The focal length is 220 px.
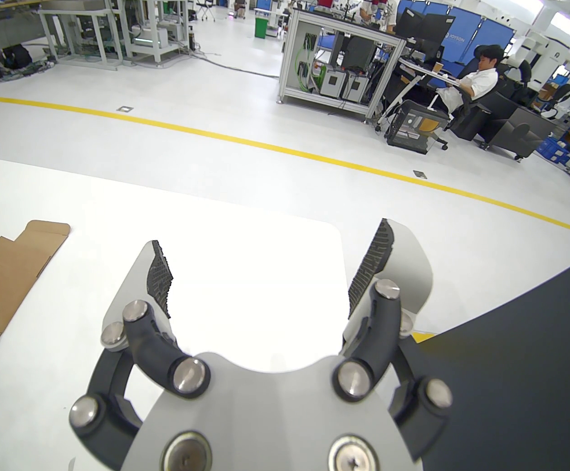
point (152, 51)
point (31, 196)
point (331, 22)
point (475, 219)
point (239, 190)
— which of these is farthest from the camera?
point (152, 51)

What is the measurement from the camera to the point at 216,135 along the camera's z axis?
1.853 metres

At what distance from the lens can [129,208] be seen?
1.270 ft

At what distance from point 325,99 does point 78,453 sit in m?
2.981

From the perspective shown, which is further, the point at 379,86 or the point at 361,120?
the point at 361,120

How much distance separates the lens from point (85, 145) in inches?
58.13

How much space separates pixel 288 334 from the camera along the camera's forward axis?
303 mm

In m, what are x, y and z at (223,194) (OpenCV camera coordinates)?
(-0.418, -0.260, 1.394)

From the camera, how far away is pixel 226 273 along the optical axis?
0.344 meters

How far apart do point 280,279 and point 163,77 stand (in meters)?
3.356

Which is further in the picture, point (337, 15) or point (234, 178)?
point (337, 15)

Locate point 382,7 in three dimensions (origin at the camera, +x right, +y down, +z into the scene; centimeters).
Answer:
(110.4, -256.3, 224.5)

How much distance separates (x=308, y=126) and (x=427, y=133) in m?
1.353

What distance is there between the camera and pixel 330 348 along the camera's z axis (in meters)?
0.300

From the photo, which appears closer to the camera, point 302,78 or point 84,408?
point 84,408

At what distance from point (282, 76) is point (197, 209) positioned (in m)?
2.665

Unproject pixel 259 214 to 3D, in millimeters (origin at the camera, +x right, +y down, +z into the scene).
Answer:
(-59, -41, 439)

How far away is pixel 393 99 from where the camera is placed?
8.053 ft

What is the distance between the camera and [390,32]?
2.323m

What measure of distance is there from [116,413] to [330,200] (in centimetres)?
157.4

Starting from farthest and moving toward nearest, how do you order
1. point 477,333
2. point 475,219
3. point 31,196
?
1. point 475,219
2. point 477,333
3. point 31,196

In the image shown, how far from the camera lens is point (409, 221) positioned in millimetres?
1595

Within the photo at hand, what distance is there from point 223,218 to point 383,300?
1.232 feet
